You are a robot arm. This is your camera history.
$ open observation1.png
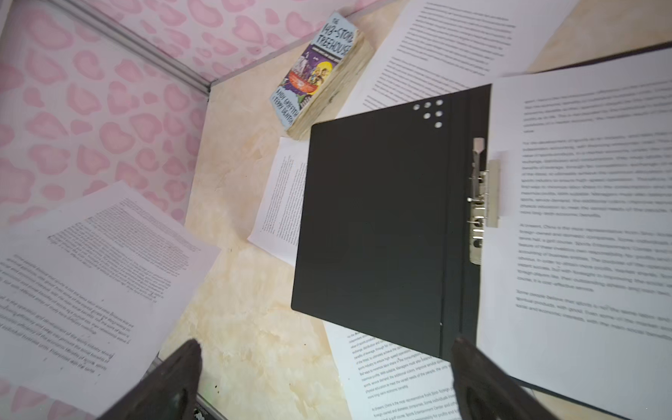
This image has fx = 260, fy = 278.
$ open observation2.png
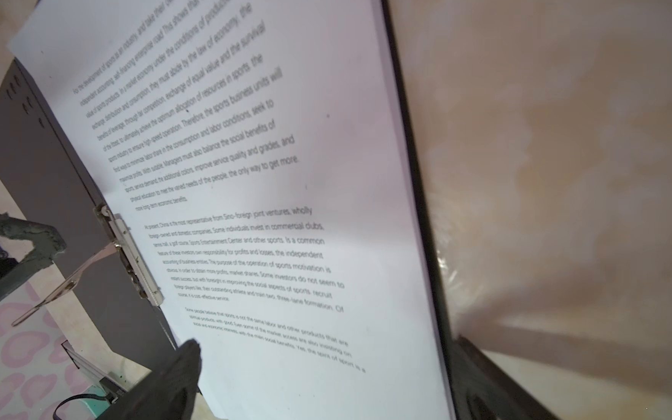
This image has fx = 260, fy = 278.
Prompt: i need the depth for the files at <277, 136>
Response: ~9.6 cm.

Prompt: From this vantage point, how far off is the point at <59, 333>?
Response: ~59.2 cm.

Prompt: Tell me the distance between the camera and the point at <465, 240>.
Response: ~8.6 cm.

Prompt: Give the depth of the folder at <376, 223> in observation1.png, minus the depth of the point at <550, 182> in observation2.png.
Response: 29.9 cm.

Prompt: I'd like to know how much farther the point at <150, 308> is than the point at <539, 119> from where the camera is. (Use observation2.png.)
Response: ~16.4 cm.

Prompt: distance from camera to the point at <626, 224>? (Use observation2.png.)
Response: ~6.7 cm.

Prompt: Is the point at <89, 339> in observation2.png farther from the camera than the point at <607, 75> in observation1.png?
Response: Yep.

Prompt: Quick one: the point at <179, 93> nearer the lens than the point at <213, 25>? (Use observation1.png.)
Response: Nope.

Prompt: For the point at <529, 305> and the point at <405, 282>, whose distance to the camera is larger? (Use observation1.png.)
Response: The point at <405, 282>.

